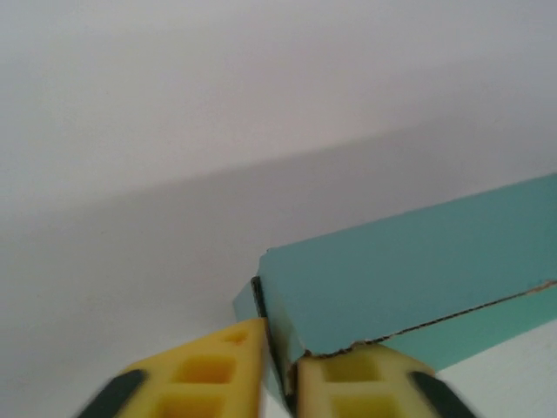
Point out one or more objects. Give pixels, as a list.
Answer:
- paper box (409, 271)

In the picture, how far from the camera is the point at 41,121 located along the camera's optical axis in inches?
8.04

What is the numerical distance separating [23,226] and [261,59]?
18.5 centimetres

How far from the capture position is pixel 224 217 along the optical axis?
206 mm

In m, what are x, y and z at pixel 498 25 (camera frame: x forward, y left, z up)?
(0.306, -0.202, 0.166)

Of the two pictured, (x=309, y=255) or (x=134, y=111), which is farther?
(x=134, y=111)

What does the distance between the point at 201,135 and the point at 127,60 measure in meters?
0.074

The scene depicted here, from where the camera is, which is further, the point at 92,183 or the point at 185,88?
the point at 185,88

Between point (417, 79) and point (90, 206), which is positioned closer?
point (90, 206)

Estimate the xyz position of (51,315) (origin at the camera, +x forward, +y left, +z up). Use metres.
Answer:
(0.174, 0.115, -0.055)

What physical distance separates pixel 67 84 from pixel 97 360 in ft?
0.546

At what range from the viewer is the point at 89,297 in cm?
17.9

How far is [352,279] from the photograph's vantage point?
0.287ft

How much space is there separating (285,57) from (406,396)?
24.4cm

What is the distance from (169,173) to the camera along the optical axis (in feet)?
0.683

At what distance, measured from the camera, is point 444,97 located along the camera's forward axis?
0.878 ft

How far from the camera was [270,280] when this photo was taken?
0.087m

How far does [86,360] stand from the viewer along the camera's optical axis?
17.0 cm
